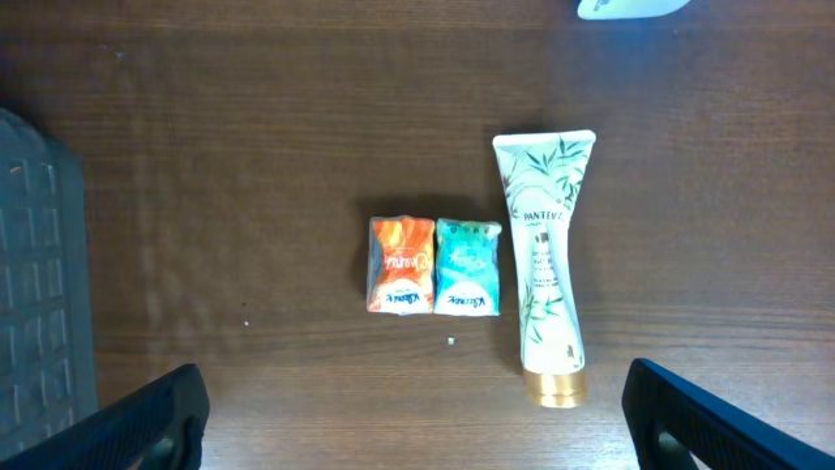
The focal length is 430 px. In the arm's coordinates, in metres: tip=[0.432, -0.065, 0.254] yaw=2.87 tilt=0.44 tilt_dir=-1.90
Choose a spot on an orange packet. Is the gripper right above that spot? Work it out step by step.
Orange packet: pixel (401, 250)
Spot straight below the gripper: (408, 274)
Gap right in the image ~ -0.006 m
Gap up in the image ~ 0.019 m
Image right, in the arm's axes = (cos(yaw), sin(yaw)) = (cos(2.87), sin(2.87)) = (-0.963, 0.268)
Image up, in the arm's axes = (-sin(yaw), cos(yaw)) = (-0.268, -0.963)
Move = gap right * image right + gap up * image up = -0.006 * (-0.963, 0.268) + 0.019 * (-0.268, -0.963) = (0.001, -0.020) m
Target = tip + move = (0.432, -0.065) + (0.001, -0.020) = (0.433, -0.085) m
Length of the move = sqrt(0.001**2 + (-0.020)**2) = 0.02002 m
Lined up (within 0.02 m)? 0.02002 >= 0.02, so no
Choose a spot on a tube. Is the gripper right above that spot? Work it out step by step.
Tube: pixel (543, 158)
Spot straight below the gripper: (408, 274)
Gap right in the image ~ 0.102 m
Gap up in the image ~ 0.090 m
Image right, in the arm's axes = (cos(yaw), sin(yaw)) = (cos(2.87), sin(2.87)) = (-0.963, 0.268)
Image up, in the arm's axes = (-sin(yaw), cos(yaw)) = (-0.268, -0.963)
Move = gap right * image right + gap up * image up = 0.102 * (-0.963, 0.268) + 0.090 * (-0.268, -0.963) = (-0.122, -0.059) m
Target = tip + move = (0.432, -0.065) + (-0.122, -0.059) = (0.310, -0.124) m
Length of the move = sqrt((-0.122)**2 + (-0.059)**2) = 0.136 m
Lined up (within 0.02 m)? 0.136 >= 0.02, so no
